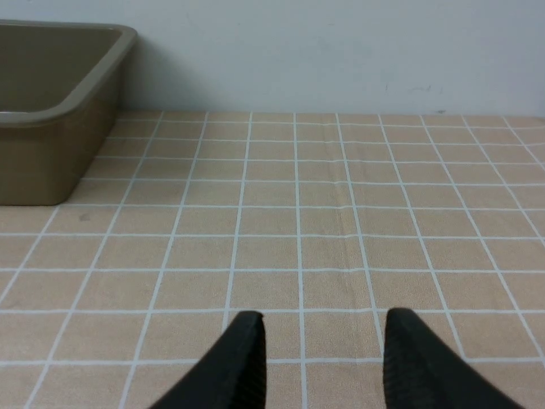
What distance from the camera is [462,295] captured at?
348 mm

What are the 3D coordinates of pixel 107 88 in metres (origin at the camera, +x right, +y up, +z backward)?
(-0.152, 0.107, -0.493)

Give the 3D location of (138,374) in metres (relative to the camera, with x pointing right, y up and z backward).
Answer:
(-0.075, -0.096, -0.295)

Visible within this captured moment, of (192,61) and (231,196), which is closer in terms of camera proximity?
(231,196)

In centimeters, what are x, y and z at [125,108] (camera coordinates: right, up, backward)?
(-16.3, 10.7, -59.3)

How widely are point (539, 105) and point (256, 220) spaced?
1.287 feet

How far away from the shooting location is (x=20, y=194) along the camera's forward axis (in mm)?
418

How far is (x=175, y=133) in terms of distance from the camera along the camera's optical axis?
0.543 meters

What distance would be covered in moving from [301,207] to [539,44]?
1.114 feet

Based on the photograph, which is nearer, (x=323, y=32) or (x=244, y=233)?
(x=244, y=233)

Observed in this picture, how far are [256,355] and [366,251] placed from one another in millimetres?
297

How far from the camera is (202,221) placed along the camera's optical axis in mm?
416

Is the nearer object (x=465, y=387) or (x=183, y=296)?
(x=465, y=387)

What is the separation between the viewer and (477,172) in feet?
1.602

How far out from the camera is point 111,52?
48.0cm

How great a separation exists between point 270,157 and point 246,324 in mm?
407

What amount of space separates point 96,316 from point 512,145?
0.442 meters

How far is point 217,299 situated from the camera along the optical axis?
0.344 m

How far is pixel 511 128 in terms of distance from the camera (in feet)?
1.884

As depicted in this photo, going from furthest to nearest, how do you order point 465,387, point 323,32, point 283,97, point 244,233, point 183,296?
point 283,97 > point 323,32 > point 244,233 > point 183,296 > point 465,387

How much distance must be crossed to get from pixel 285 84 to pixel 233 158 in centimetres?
12.9

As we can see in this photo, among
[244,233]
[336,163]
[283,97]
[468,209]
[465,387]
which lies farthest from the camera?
[283,97]

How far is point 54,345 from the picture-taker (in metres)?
0.314
